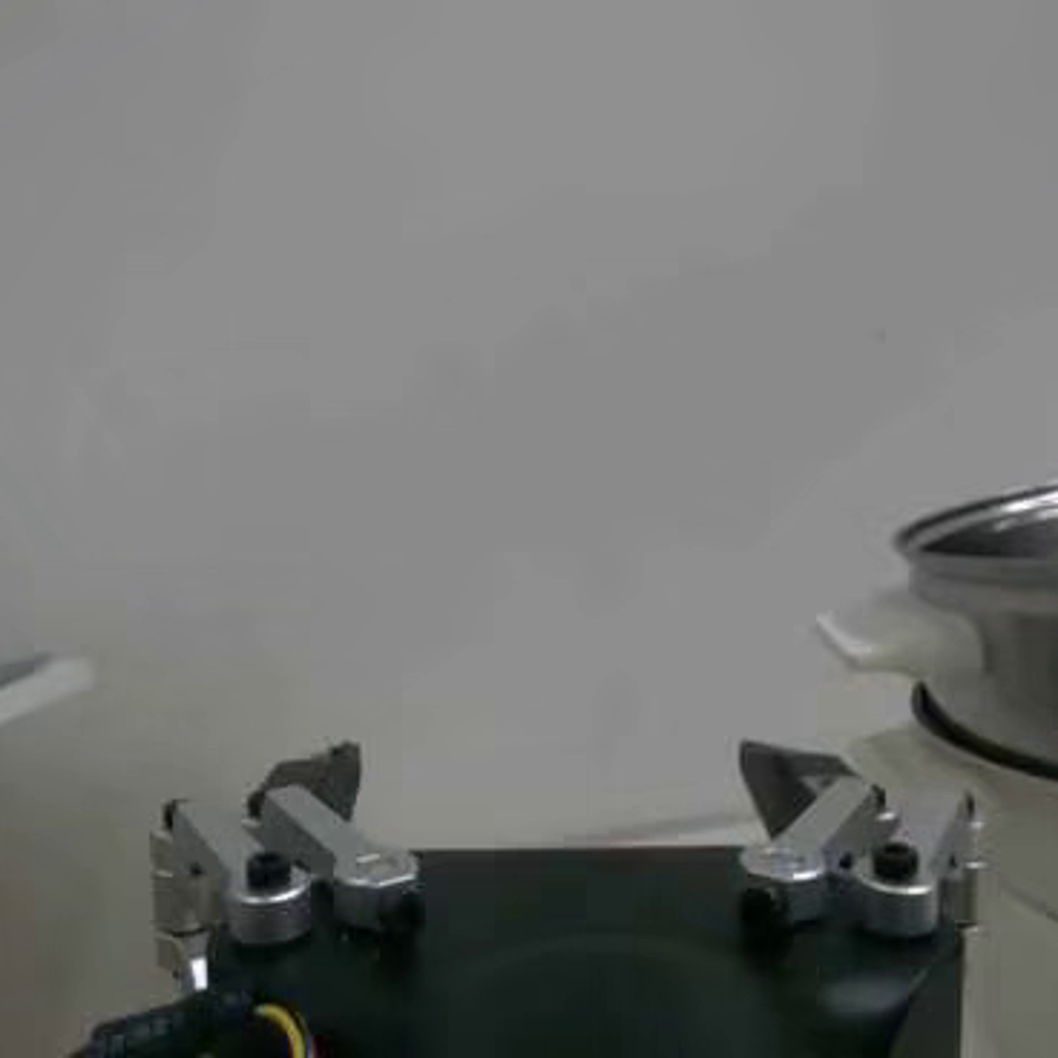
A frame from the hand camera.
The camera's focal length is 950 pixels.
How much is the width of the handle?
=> Somewhere near 5.7 cm.
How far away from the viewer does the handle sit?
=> Somewhere near 35.2 cm.
